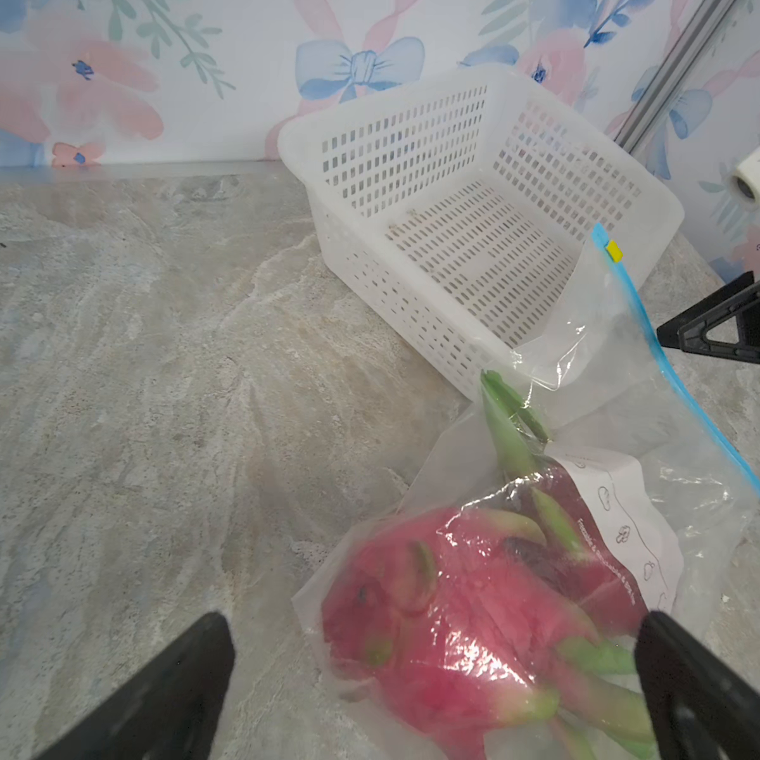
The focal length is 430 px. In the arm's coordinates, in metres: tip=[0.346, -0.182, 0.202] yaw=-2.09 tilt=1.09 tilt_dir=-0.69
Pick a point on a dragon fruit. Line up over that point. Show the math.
Dragon fruit: pixel (473, 650)
Where the gripper would land: (337, 667)
Offset right in the image ≈ 0.042 m
Offset up in the image ≈ 0.002 m
Image right, in the arm's axes = (cos(yaw), sin(yaw)) = (cos(-2.09), sin(-2.09)) = (-0.496, -0.868)
Image up, in the arm's axes = (-sin(yaw), cos(yaw)) = (0.868, -0.496)
Move = offset right * image right + offset up * image up = 0.042 * (-0.496, -0.868) + 0.002 * (0.868, -0.496) = (-0.019, -0.037) m
Goal = tip + move = (0.346, -0.182) + (-0.019, -0.037) = (0.327, -0.219) m
Length of the move = sqrt((-0.019)^2 + (-0.037)^2) = 0.042 m
Lined up to begin with (within 0.02 m)? 0.042 >= 0.02, so no
